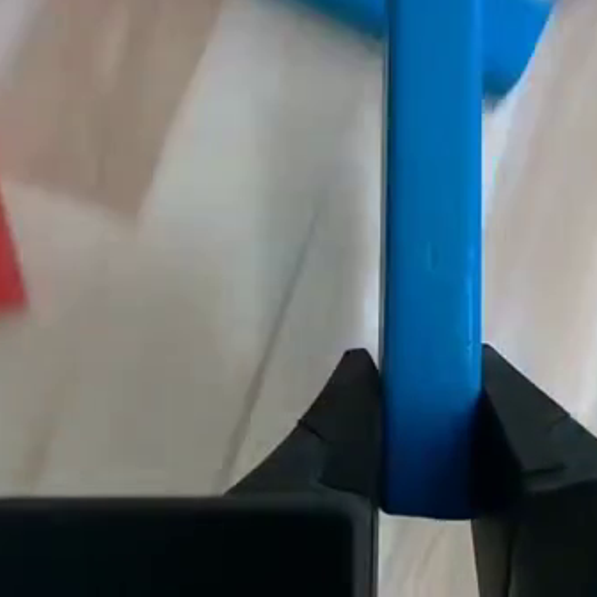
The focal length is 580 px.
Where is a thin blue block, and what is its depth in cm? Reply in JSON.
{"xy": [432, 203], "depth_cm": 9.1}
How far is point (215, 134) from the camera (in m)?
0.151
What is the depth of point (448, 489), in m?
0.082
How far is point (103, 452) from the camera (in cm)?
13.7
